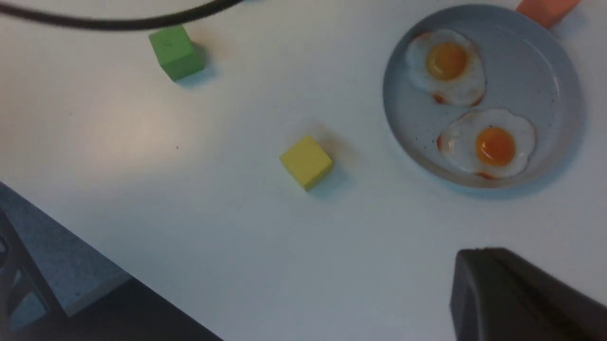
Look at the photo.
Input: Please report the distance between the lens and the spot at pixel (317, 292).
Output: Approximately 42.1 cm
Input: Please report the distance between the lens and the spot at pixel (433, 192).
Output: Approximately 43.7 cm
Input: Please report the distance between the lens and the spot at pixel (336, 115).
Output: Approximately 45.7 cm
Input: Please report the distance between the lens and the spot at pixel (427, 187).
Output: Approximately 43.9 cm
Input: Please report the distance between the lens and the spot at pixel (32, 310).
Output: Approximately 61.8 cm
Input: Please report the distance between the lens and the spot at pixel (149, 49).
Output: Approximately 48.0 cm
